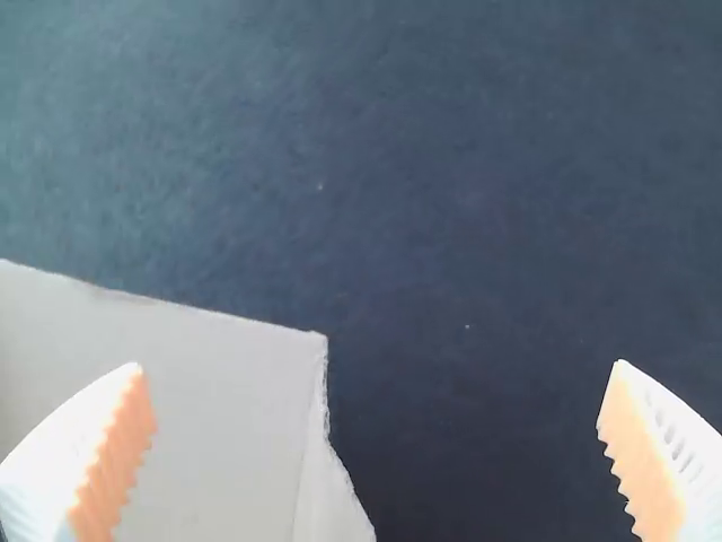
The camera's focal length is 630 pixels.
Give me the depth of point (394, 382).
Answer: Its depth is about 33 centimetres.
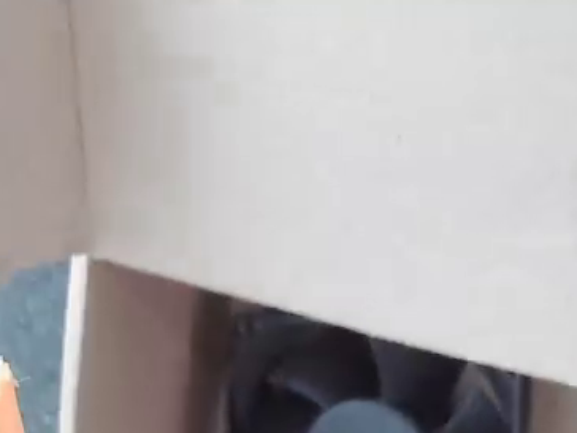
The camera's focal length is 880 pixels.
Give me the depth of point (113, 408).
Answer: Its depth is about 25 centimetres.
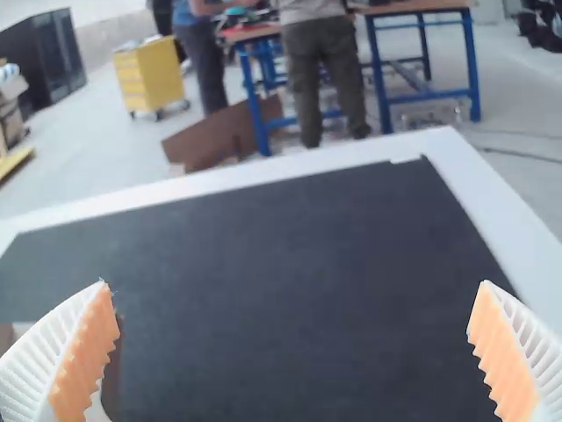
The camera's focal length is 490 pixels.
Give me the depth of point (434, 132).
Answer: Its depth is about 113 centimetres.
